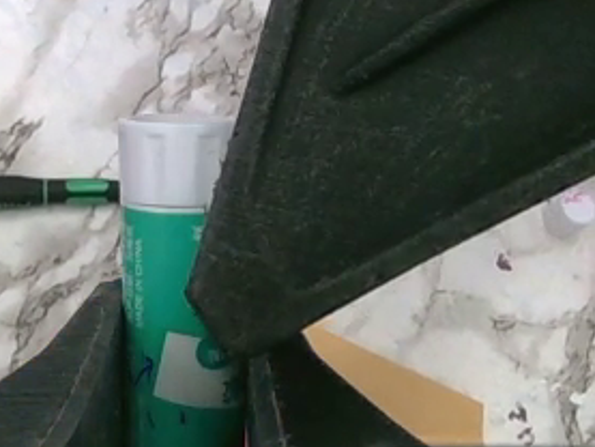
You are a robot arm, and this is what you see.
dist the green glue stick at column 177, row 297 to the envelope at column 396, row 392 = 30.8 cm
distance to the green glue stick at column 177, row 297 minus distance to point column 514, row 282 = -33.7 cm
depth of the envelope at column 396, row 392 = 41.2 cm
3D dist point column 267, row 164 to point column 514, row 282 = 37.1 cm
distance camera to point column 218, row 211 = 10.8 cm
